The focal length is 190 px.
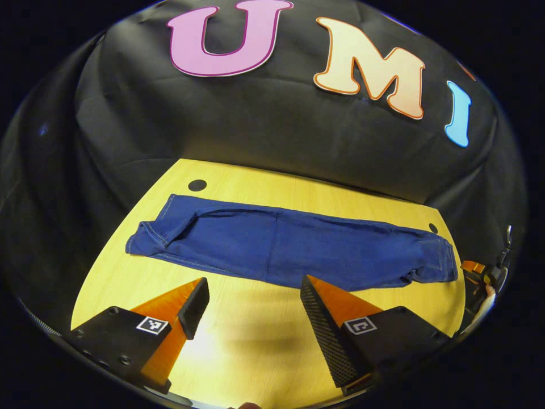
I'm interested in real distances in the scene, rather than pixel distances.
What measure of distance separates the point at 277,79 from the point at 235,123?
18.1 cm

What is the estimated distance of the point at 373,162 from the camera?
1.582 feet

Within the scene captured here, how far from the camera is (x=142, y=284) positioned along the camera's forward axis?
0.828 ft

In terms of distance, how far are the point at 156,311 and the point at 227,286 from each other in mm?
237

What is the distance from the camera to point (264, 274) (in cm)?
31.6

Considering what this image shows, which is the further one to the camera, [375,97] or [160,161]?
[160,161]

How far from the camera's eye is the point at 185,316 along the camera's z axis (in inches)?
3.19

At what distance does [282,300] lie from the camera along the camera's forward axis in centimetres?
28.4

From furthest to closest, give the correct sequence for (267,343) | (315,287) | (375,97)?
(375,97) → (267,343) → (315,287)

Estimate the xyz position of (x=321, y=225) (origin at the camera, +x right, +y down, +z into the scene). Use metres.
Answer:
(0.120, 0.057, 0.428)

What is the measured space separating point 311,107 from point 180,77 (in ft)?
1.149

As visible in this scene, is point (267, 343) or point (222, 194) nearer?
point (267, 343)

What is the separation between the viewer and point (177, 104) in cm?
38.4

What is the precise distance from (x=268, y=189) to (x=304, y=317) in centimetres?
38.4

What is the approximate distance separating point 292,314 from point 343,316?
9.18 inches

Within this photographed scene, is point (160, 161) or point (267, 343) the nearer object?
point (267, 343)

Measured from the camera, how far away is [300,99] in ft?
1.192

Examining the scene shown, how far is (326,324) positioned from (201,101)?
536mm

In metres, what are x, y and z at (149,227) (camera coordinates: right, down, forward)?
(-0.266, 0.057, 0.326)

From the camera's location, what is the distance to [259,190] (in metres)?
0.513

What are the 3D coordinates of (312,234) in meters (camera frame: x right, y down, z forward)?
(0.094, 0.078, 0.410)

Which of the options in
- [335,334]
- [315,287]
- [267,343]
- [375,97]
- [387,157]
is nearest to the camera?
[335,334]

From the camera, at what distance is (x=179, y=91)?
34.9cm
